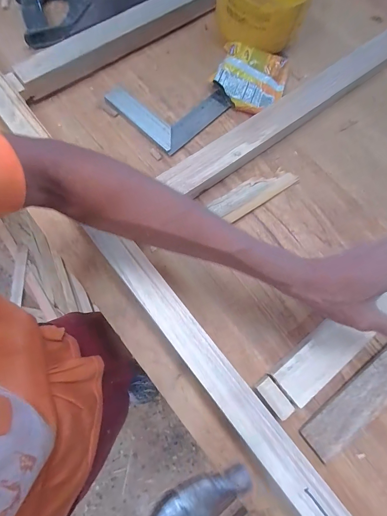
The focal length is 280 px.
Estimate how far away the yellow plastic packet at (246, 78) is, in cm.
46.2
